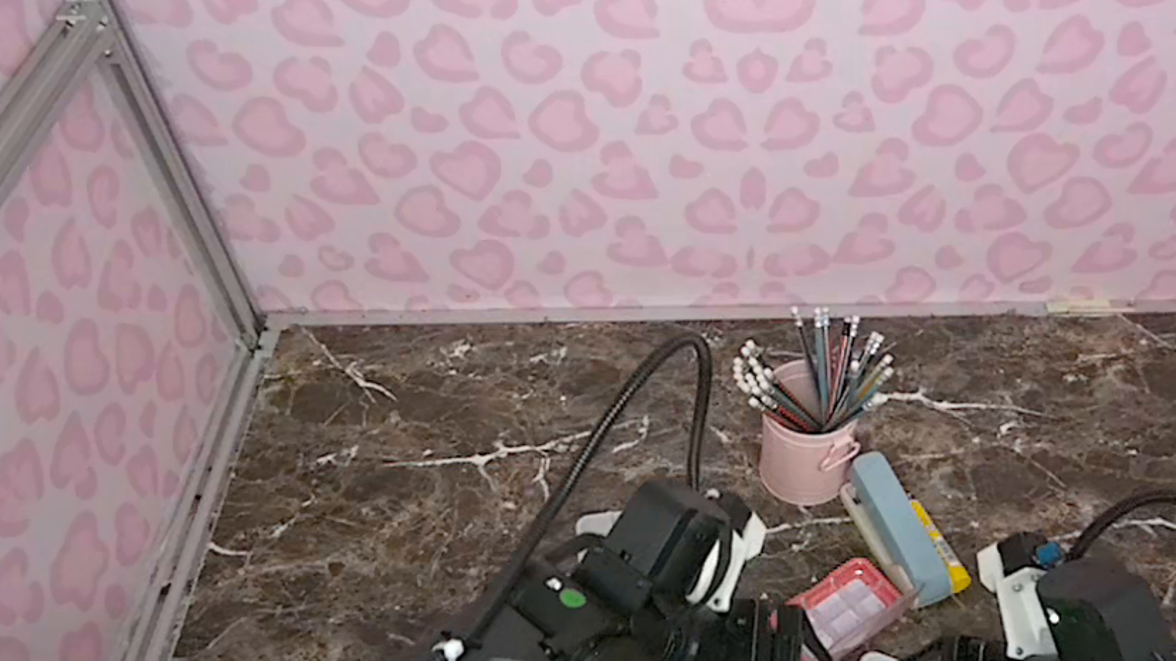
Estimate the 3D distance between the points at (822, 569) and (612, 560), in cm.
40.6
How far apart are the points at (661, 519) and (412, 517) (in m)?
0.49
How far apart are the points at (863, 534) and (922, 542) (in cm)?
7.6
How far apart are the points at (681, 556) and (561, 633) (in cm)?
10.5
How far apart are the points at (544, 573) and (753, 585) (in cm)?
41.5
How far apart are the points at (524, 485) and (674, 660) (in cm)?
42.8
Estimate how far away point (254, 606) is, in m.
1.00
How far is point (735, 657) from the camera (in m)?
0.72
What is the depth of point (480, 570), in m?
1.02
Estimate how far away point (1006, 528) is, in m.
1.05
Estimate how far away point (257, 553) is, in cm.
104.2
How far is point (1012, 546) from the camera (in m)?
0.78
